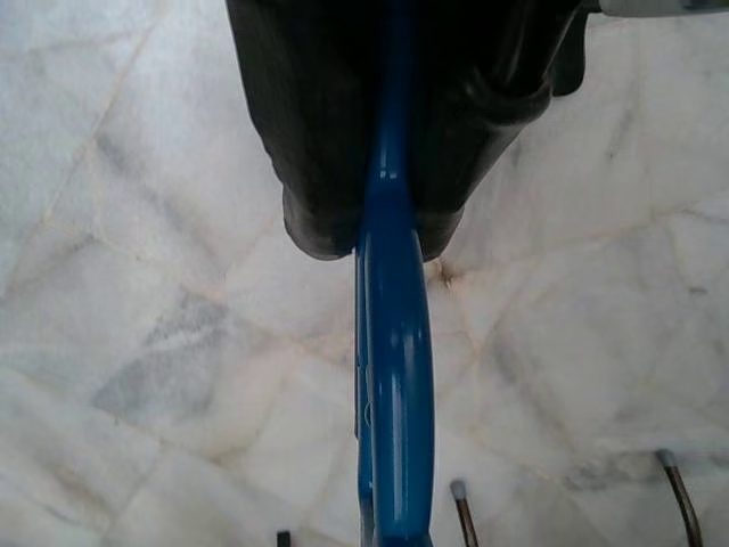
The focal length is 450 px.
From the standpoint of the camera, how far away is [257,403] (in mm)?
734

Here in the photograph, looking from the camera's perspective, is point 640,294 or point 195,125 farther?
point 640,294

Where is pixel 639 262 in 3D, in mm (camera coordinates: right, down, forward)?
(468, -32, 765)

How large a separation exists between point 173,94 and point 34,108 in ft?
0.603

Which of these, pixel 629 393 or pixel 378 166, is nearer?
pixel 378 166

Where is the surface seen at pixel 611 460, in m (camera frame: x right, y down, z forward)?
(0.477, 0.347, 0.869)

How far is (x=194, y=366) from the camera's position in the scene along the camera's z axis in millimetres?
706

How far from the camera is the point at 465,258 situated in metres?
0.714

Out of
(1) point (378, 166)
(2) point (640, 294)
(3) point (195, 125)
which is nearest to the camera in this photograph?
(1) point (378, 166)

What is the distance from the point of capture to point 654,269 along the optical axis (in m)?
0.775

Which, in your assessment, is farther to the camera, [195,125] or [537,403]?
[537,403]

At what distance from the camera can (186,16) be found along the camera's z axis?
0.594 metres

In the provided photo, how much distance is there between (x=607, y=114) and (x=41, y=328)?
0.914 metres

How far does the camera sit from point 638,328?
2.653 ft

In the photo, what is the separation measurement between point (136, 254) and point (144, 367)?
17.6 cm

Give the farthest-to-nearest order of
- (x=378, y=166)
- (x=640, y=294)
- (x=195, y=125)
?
(x=640, y=294) → (x=195, y=125) → (x=378, y=166)

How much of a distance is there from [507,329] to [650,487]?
1.603 ft

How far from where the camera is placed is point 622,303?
78.4 centimetres

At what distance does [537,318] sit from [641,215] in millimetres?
239

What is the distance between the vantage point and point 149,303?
26.61 inches

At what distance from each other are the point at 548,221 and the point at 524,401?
320mm

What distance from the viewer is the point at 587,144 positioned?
0.697 meters

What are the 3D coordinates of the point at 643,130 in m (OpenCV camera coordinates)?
(0.437, -0.237, 0.705)
